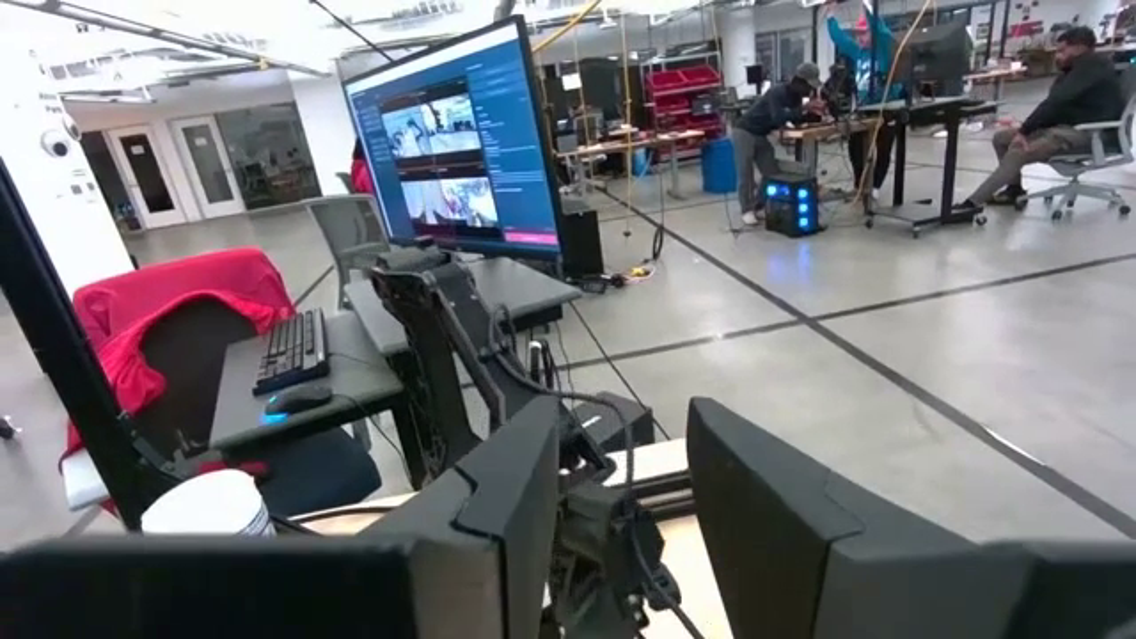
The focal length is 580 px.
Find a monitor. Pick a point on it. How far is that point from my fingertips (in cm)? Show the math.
Where the fingertips would meet: pixel (624, 419), depth ~ 10.9 cm
Monitor: pixel (444, 107), depth ~ 114.7 cm
Forward = object depth - fingertip depth = 114.7 - 10.9 = 103.8 cm
Right of the fingertips ~ -25.7 cm
Down from the fingertips ~ -44.5 cm
Straight-line distance = sqrt(forward**2 + right**2 + down**2) = sqrt(103.8**2 + (-25.7)**2 + (-44.5)**2) = 115.8 cm
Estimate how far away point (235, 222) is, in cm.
529.5
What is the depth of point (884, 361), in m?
2.793
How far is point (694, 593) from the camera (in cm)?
66.5
